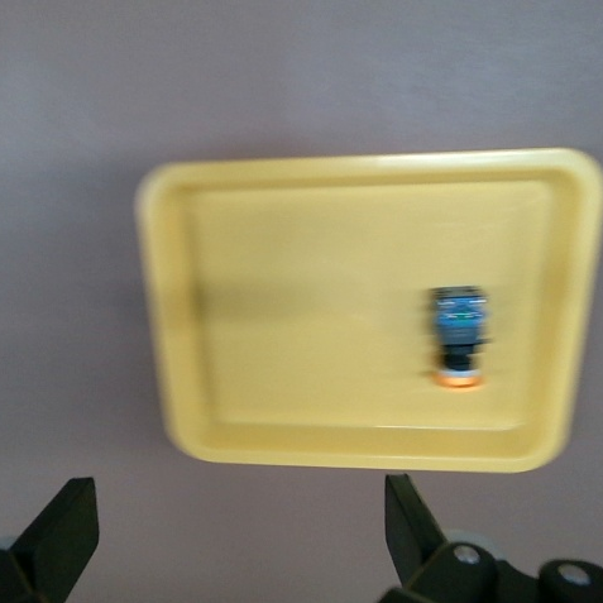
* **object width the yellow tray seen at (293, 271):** 33.7 cm
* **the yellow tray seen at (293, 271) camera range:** 40.3 cm
